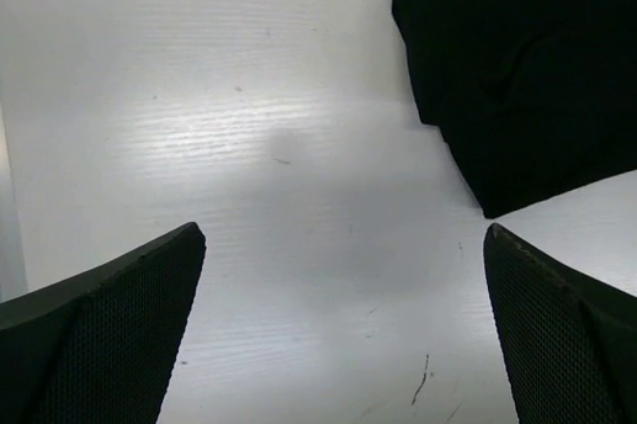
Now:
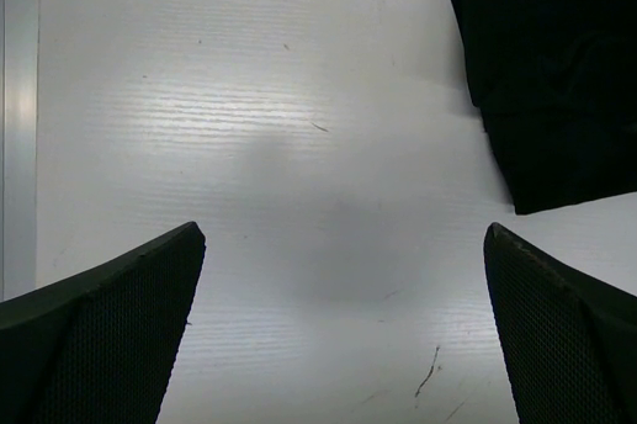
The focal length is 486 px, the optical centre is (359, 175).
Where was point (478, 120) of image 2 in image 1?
[436, 131]
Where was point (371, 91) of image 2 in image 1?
[326, 119]
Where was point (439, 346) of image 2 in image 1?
[429, 353]
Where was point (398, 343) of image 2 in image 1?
[388, 355]
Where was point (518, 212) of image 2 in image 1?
[487, 216]
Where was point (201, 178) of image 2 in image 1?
[175, 225]
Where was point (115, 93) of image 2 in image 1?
[82, 158]
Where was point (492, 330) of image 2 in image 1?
[478, 333]
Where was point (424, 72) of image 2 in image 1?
[376, 92]
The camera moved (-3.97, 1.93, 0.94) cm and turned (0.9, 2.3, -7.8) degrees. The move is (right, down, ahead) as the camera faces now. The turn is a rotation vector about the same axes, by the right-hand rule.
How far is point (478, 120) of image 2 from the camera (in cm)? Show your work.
Same point in image 1: (436, 131)
Lens distortion: small
Corrected for the turn = (436, 131) rotated by (-0.9, -2.3, 7.8) degrees = (421, 148)
Disparity in x = 421 − 478 = -57 px
Pixels from centre = 421 − 359 = 62 px
Depth = (focal length × move right − pixels from centre × move ahead) ÷ disparity = (486 × (-3.97) − 62 × 0.94) ÷ (-57) = (-1929.42 − 58.28) ÷ (-57) = -1987.7 ÷ (-57) = 34.9 cm
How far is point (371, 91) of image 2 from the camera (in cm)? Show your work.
Same point in image 1: (326, 119)
Lens distortion: small
Corrected for the turn = (326, 119) rotated by (-0.9, -2.3, 7.8) degrees = (314, 121)
Disparity in x = 314 − 371 = -57 px
Pixels from centre = 314 − 359 = -45 px
Depth = (focal length × move right − pixels from centre × move ahead) ÷ disparity = (486 × (-3.97) − (-45) × 0.94) ÷ (-57) = (-1929.42 − (-42.3)) ÷ (-57) = -1887.12 ÷ (-57) = 33.1 cm
